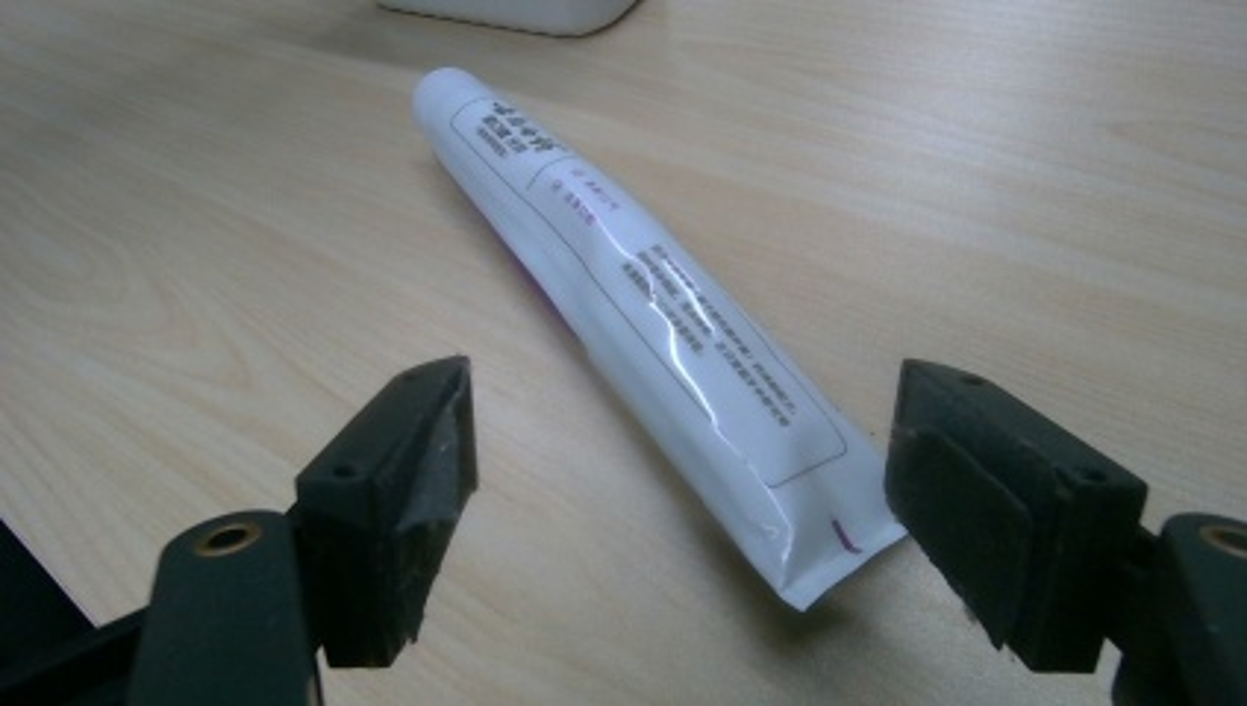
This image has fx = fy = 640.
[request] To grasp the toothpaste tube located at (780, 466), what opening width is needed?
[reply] ~3.1 centimetres
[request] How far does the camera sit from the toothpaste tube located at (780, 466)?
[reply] ~11.8 centimetres
